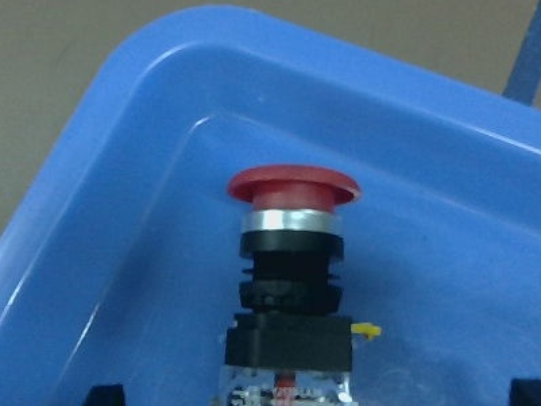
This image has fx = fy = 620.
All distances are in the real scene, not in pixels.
What is the direct line distance between the spot at pixel (x=400, y=150) and the spot at pixel (x=426, y=220)? Use a full sentence.
The spot at pixel (x=400, y=150) and the spot at pixel (x=426, y=220) are 2.5 cm apart.
Depth estimate for the spot at pixel (x=424, y=182), please. Use a full sentence.
Judging by eye, the spot at pixel (x=424, y=182) is 19.5 cm from the camera.
Using depth, how far is the spot at pixel (x=424, y=182) from the spot at pixel (x=100, y=72)? Use a full sentence.
Measured point to point, the spot at pixel (x=424, y=182) and the spot at pixel (x=100, y=72) are 10.5 cm apart.
